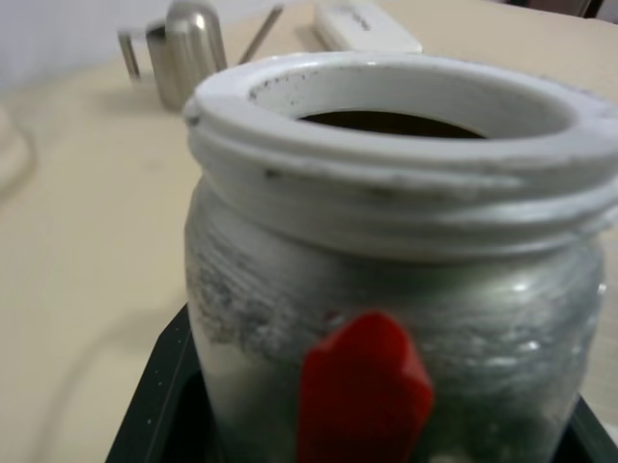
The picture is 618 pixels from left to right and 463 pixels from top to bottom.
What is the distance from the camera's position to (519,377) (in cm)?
6.2

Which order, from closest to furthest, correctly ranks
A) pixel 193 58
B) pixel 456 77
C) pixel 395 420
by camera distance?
1. pixel 395 420
2. pixel 456 77
3. pixel 193 58

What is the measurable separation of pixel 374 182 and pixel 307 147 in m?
0.02

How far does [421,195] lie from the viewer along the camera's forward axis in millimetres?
85

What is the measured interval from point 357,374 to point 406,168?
0.158 ft

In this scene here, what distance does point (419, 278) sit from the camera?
78mm

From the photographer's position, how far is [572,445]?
0.06 metres

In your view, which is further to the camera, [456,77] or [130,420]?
[456,77]

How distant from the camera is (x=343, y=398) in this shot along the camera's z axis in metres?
0.06

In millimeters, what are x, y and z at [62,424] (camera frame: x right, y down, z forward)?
(-125, 98, 191)

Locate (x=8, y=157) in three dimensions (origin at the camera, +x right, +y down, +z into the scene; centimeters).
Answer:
(-24.6, -6.2, 30.7)

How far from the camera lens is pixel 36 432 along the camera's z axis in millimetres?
189

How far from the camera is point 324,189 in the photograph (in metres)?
0.09

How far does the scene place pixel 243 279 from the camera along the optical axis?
0.08 m

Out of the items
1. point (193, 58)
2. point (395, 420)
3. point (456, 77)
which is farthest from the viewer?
point (193, 58)

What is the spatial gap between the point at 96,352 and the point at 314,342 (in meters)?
0.21

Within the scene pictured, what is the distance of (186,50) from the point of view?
1.271 feet

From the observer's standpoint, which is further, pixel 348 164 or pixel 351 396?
pixel 348 164

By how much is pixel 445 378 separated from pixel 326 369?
0.02 meters

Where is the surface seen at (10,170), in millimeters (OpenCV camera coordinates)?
(-248, -52, 311)
